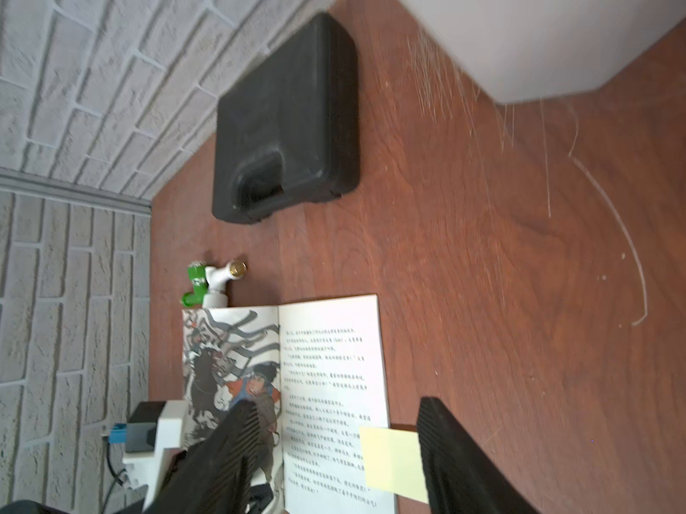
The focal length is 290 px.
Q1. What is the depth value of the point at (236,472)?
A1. about 79 mm

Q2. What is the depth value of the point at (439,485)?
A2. about 80 mm

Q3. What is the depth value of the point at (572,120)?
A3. about 216 mm

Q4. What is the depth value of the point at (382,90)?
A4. about 328 mm

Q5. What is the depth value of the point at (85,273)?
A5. about 716 mm

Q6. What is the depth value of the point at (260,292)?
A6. about 447 mm

